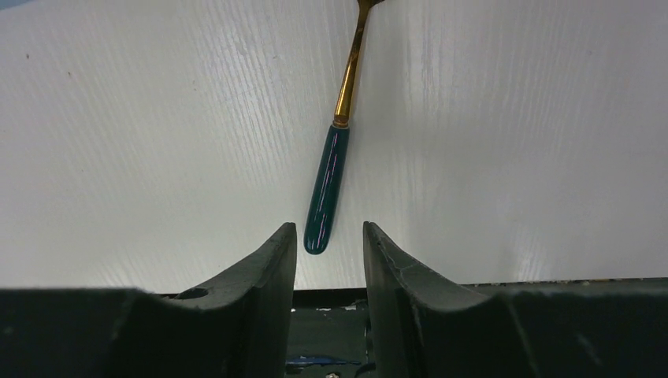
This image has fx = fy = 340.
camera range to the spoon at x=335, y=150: 7 in.
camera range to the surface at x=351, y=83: 6 in.
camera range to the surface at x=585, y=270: 8 in.
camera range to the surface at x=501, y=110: 7 in.
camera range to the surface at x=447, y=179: 7 in.
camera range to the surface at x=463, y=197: 8 in.
